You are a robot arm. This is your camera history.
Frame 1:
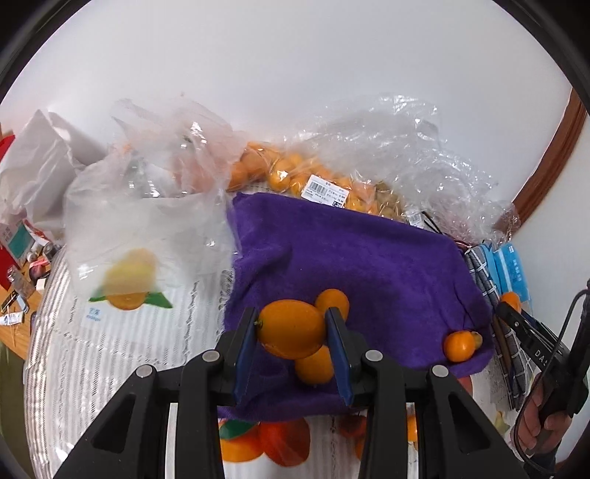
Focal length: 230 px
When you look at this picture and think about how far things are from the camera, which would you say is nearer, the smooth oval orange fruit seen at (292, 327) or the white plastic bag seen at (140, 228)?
The smooth oval orange fruit.
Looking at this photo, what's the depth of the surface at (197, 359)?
7.3 cm.
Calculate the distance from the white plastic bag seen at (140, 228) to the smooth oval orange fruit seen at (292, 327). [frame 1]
20.4 cm.
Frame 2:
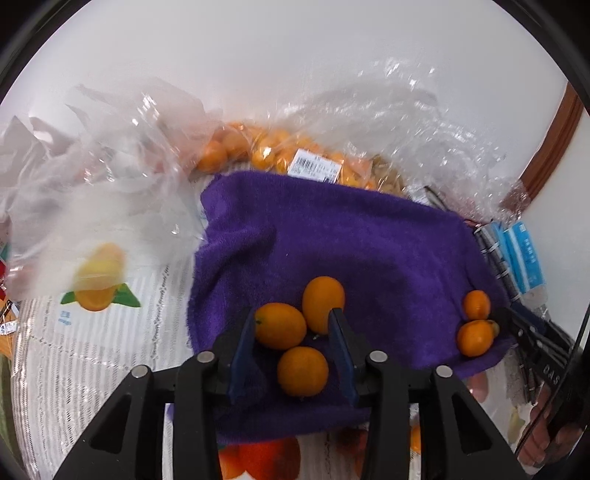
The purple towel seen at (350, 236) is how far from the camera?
23.3 cm.
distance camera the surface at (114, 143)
10.6 cm.
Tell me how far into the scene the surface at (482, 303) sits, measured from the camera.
19.2 cm.
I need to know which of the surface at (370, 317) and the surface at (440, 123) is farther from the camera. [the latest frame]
The surface at (440, 123).
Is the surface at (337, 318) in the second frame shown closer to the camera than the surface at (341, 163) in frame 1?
Yep.
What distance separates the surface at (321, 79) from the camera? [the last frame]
24.6 cm.
